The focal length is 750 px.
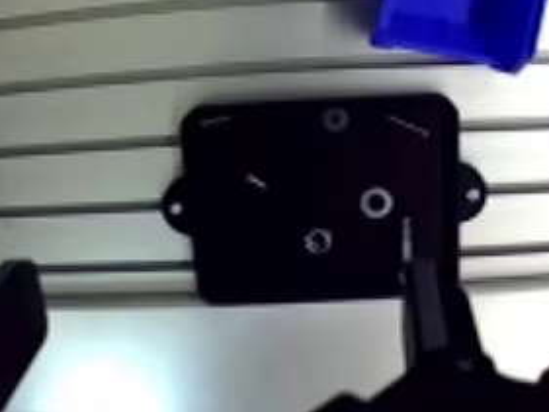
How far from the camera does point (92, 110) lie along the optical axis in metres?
0.555

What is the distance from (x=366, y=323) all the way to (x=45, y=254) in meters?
0.264

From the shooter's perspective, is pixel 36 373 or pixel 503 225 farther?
pixel 36 373

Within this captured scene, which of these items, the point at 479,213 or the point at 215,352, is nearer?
the point at 479,213

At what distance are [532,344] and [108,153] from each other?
1.207 ft

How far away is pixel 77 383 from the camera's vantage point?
61.8cm

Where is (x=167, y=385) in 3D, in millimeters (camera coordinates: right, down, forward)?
(-91, 150, 612)

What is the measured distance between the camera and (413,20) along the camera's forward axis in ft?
1.651

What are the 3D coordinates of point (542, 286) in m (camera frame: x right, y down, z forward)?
(0.210, 0.064, 0.564)

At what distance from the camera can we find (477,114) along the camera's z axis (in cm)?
53.3

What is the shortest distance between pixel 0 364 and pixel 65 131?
433 mm

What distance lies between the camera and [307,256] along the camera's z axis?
0.564 m

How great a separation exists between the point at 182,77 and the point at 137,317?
0.637ft

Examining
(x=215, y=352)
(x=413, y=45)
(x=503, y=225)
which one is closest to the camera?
(x=413, y=45)

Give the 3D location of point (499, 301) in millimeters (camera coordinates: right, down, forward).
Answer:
(173, 75, 560)

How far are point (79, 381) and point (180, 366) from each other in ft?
0.308

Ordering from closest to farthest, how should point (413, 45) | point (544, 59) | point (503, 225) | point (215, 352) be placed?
point (413, 45)
point (544, 59)
point (503, 225)
point (215, 352)

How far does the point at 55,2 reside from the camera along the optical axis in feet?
1.742

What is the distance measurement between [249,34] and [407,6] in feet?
0.375

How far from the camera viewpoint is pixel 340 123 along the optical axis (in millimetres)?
537

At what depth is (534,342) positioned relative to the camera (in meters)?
0.573

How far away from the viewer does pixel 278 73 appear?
21.13 inches

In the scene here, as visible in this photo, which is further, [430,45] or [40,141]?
[40,141]
